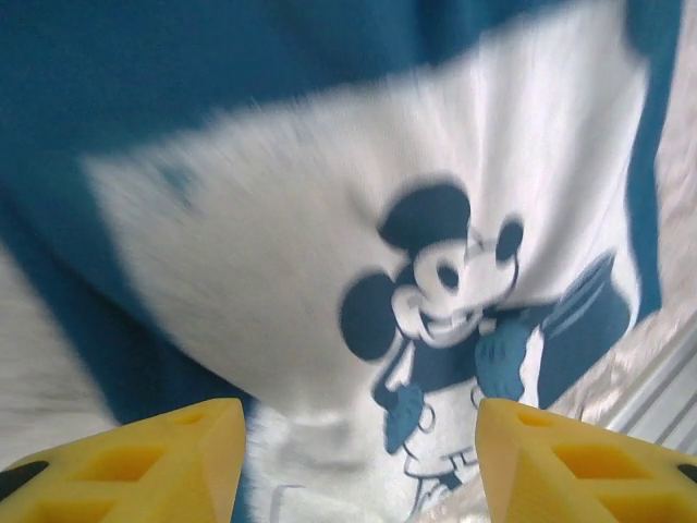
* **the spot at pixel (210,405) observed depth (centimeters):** 8
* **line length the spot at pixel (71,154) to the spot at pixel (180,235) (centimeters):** 3
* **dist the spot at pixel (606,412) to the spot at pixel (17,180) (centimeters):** 25
